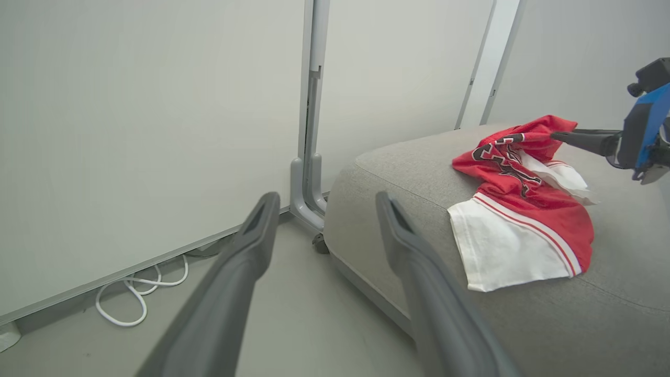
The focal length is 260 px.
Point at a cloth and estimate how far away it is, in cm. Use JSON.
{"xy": [522, 226], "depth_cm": 33.4}
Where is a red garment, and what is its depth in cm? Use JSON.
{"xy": [513, 186], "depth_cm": 37.7}
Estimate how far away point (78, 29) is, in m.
0.36
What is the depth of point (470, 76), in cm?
136.8
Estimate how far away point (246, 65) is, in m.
0.56
